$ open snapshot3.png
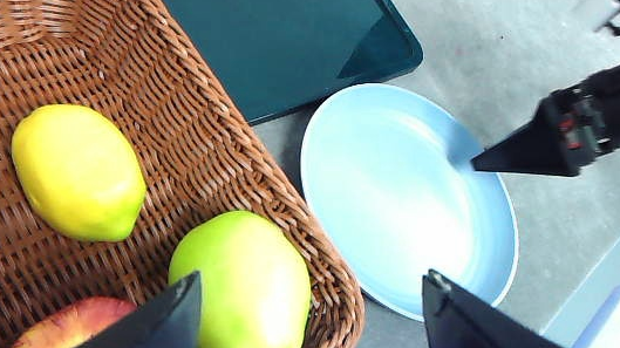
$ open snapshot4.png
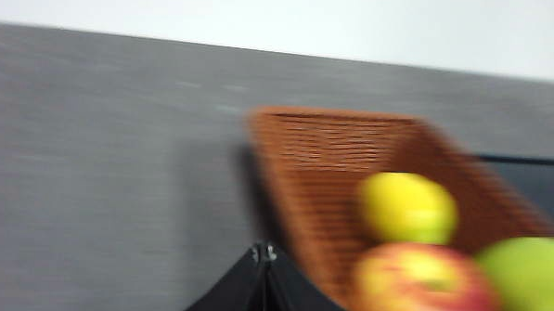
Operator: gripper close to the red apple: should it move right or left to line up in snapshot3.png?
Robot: left
